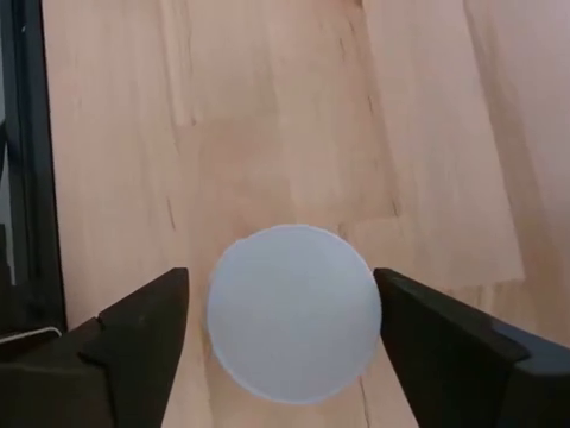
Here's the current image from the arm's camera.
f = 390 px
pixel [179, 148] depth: 0.170 metres
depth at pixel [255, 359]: 0.096 metres
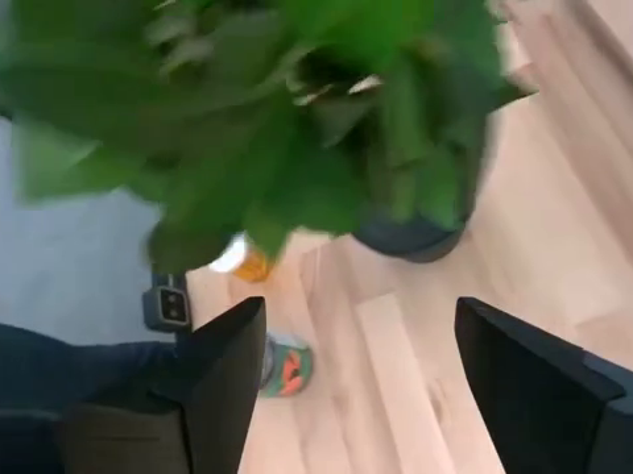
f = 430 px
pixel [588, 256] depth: 0.376 metres
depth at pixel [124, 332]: 1.661 metres
